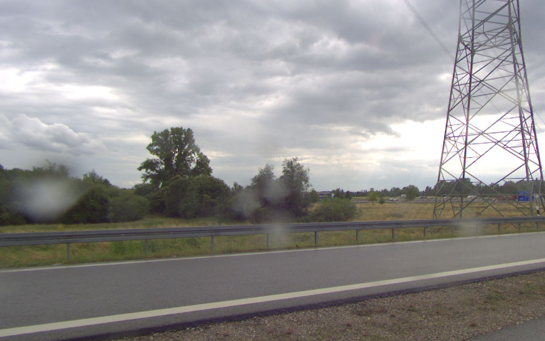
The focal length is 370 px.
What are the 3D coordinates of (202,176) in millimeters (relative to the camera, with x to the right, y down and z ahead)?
(-13013, 1106, 71095)

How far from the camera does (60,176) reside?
63.1 metres

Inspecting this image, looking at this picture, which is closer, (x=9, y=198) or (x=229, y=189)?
(x=9, y=198)

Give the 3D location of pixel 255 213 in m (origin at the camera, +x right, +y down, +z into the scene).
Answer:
(-2.39, 5.85, 53.41)

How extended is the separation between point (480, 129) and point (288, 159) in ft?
95.7

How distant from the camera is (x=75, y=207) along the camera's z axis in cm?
6162

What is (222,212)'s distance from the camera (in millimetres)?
61119

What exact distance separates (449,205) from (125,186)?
5615 cm

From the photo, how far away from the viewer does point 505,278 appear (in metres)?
6.82

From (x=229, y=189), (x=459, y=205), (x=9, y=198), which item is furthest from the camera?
(x=229, y=189)

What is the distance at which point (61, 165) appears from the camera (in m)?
75.9

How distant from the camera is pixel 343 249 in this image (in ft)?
35.0

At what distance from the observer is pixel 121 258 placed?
9675mm

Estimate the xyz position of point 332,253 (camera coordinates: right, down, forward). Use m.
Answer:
(1.65, 2.19, 10.10)

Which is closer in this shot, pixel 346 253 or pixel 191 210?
pixel 346 253

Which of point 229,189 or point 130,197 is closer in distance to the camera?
point 130,197

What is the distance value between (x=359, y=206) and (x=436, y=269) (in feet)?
173

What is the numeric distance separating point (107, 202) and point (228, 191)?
21247 millimetres

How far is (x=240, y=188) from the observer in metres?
62.3

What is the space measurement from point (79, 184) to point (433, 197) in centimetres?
5451

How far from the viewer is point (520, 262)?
8.18 metres

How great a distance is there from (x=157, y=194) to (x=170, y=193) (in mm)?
5732

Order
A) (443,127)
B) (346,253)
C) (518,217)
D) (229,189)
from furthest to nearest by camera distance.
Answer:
(229,189) > (443,127) > (518,217) > (346,253)
